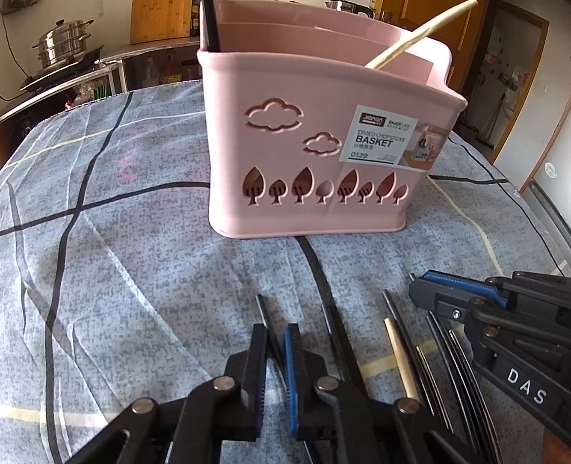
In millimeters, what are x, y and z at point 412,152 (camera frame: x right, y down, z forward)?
(74, -48, 137)

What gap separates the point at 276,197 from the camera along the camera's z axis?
5.96 inches

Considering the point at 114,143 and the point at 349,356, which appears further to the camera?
the point at 114,143

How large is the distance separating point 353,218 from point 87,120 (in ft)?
1.229

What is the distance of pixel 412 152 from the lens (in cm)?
13.6

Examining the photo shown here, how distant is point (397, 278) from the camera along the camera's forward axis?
153 millimetres

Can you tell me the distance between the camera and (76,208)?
158 millimetres

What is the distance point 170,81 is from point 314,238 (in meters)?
1.329

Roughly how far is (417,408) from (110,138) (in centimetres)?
33.0

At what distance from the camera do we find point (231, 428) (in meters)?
0.059

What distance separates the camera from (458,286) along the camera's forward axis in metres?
0.121

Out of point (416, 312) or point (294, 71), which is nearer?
point (294, 71)

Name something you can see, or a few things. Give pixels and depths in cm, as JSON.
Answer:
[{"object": "pink basket", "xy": [321, 142], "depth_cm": 12.5}]

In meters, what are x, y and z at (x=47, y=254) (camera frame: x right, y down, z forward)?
(-0.165, 0.009, 0.127)

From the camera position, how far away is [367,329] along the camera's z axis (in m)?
0.127

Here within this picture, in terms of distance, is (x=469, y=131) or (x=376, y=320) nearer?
(x=376, y=320)

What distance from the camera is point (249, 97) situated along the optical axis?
102mm

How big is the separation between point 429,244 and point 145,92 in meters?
0.431
